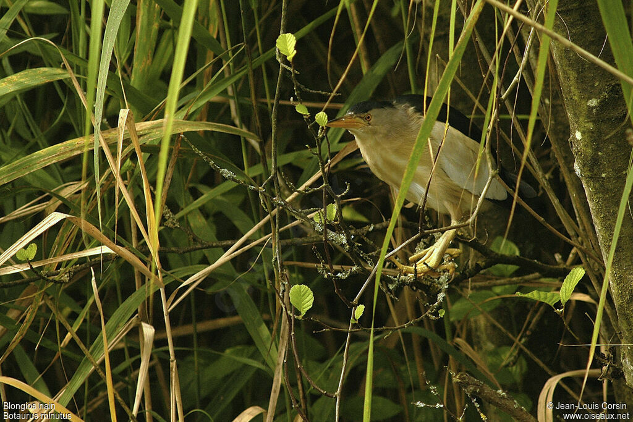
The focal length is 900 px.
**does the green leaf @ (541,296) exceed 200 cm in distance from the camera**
no

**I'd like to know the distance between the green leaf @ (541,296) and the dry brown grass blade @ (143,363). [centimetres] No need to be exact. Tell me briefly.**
distance from the green leaf @ (541,296) to the dry brown grass blade @ (143,363) is roughly 46 cm

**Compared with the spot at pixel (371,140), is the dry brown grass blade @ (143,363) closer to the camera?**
yes

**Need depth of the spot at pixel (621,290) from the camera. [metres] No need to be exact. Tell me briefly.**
The camera sees the spot at pixel (621,290) at a depth of 0.98 m.

